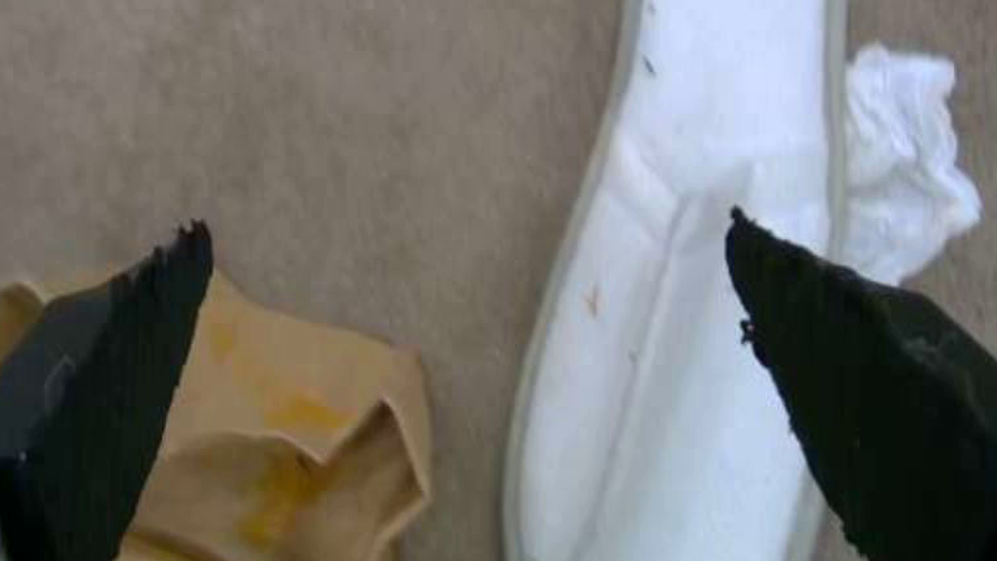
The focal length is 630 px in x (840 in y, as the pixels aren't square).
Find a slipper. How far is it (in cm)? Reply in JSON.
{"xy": [682, 302], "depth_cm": 22.7}
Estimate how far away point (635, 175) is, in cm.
24.4
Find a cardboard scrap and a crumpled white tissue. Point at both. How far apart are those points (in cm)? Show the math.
Cardboard scrap: at (251, 487), depth ≈ 25.7 cm
Crumpled white tissue: at (906, 160), depth ≈ 24.4 cm
Offset in the image plane ≈ 27.6 cm
Depth offset = 25.7 − 24.4 = 1.3 cm
Distance = √(offset in the image plane² + depth offset²) = √(27.6² + 1.3²) = 27.6 cm
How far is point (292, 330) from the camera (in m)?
0.284
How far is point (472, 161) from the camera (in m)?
0.299
